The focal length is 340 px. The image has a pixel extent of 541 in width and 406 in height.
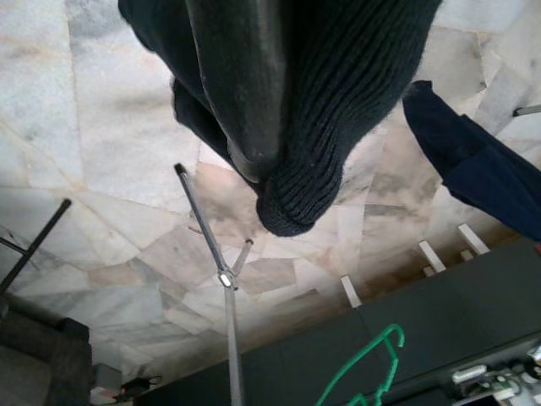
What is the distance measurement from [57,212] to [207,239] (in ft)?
1.488

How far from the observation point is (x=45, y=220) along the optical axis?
1055mm

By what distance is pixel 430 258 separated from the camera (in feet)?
4.906

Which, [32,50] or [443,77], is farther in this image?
[443,77]

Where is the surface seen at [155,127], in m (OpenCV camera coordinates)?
(-0.322, -0.223, 0.930)

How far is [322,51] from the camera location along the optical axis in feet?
0.211

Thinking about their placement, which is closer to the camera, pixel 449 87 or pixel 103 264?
pixel 449 87

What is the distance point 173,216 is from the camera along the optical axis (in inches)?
45.65

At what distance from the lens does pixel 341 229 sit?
1.392 meters

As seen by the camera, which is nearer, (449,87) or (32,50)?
(32,50)

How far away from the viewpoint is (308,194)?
0.076m

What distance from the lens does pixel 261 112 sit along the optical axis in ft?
0.224

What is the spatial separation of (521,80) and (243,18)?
136.5 cm

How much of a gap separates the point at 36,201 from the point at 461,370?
4.907 feet

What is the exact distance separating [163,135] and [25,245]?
2.037 ft

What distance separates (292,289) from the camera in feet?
5.317

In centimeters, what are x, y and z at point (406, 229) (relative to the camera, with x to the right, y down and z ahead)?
(58.5, 9.4, 148.4)

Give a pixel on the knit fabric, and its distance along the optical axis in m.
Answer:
(356,93), 0.065 m
